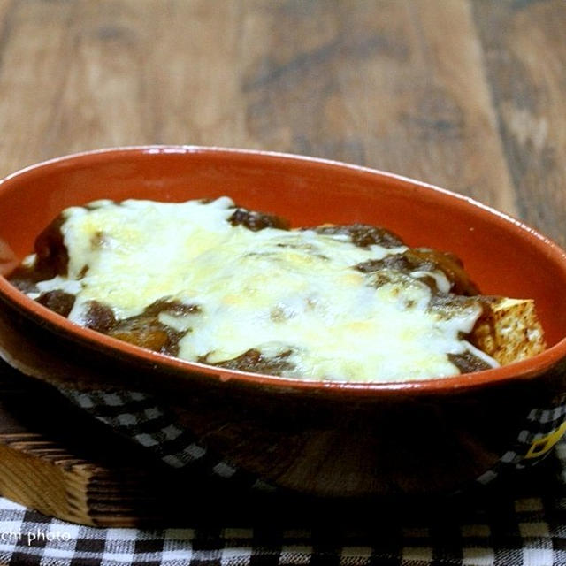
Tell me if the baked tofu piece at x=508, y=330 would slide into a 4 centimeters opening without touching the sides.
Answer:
yes
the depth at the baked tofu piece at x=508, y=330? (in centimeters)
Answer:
45 centimeters
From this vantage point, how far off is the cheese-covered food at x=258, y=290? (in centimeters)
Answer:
44 centimeters
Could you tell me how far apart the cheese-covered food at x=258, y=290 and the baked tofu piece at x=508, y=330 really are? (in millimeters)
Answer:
75 millimeters
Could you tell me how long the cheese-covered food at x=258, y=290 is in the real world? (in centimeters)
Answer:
15 centimeters
